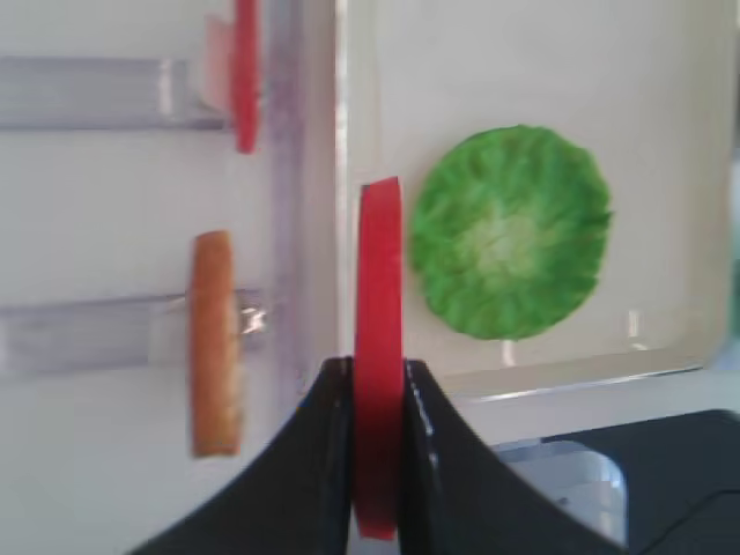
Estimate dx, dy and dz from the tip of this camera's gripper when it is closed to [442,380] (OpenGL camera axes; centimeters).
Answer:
(4.0, -4.7, -21.0)

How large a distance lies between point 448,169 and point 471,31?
3.36 inches

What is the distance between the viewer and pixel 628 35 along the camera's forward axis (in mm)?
349

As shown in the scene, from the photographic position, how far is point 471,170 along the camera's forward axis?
30.7 centimetres

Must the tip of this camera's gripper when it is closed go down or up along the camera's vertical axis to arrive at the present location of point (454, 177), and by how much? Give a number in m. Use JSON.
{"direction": "up", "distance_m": 0.068}

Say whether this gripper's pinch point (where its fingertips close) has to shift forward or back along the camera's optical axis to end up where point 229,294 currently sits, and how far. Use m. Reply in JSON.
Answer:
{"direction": "forward", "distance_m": 0.087}

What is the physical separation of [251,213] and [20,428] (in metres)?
0.150

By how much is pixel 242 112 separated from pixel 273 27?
93mm

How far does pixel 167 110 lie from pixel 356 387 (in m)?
0.236

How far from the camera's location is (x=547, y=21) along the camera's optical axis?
0.336m

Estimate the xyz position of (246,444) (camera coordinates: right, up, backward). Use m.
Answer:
(-0.066, -0.103, -0.303)

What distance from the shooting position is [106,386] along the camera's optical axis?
0.927ft

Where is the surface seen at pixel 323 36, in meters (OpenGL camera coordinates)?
(-0.026, 0.116, -0.306)

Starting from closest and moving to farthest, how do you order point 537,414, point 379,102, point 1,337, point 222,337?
point 222,337
point 1,337
point 379,102
point 537,414

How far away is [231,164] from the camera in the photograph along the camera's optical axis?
297 mm

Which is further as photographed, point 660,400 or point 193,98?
point 660,400

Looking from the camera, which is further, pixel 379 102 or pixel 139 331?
pixel 379 102

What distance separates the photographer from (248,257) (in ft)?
0.986

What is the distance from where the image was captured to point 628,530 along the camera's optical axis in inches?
14.66

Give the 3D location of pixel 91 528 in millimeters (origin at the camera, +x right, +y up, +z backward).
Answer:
(-138, -136, -281)

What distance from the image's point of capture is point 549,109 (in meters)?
0.340

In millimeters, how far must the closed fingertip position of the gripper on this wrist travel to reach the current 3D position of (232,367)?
98

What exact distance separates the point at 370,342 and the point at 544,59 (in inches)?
11.40

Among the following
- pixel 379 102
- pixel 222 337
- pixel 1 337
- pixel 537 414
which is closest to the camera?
pixel 222 337

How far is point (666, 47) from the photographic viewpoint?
14.01 inches

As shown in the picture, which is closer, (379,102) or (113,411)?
(113,411)

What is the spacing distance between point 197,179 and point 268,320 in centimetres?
8.3
